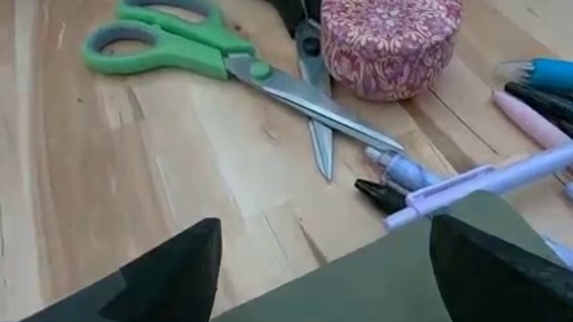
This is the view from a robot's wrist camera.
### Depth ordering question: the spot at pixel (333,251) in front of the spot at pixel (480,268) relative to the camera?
no

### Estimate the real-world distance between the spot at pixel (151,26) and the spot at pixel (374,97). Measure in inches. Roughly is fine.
5 inches

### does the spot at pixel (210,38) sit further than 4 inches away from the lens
yes

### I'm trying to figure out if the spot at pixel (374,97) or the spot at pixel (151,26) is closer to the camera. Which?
the spot at pixel (374,97)

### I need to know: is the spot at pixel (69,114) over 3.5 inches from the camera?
yes

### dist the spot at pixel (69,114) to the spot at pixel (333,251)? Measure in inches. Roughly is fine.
6 inches

